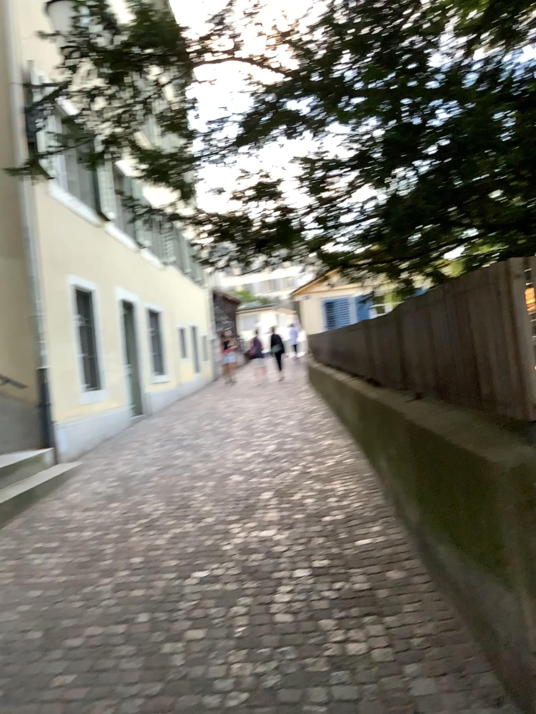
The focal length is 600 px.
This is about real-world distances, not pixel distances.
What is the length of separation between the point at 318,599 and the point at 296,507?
5.10 ft

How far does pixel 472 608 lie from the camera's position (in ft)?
7.84

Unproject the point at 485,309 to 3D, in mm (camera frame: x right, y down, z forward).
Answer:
(932, -169, 2545)

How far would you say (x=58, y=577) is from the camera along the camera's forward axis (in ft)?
11.9

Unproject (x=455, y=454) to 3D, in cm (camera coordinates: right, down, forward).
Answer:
(78, 44, 247)

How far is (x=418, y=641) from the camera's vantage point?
2629 millimetres

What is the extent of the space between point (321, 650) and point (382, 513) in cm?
169

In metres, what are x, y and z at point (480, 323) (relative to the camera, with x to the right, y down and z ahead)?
(0.92, -0.11, 2.58)

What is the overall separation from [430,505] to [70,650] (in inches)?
72.0

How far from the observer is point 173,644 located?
2.79m

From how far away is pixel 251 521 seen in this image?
14.5ft

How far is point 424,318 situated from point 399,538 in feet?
4.90

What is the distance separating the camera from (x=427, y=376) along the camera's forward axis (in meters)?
3.22

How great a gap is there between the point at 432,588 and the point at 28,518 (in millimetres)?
3192

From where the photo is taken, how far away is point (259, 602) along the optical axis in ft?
10.3

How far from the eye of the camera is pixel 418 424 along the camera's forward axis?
301cm

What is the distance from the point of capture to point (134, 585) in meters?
3.45
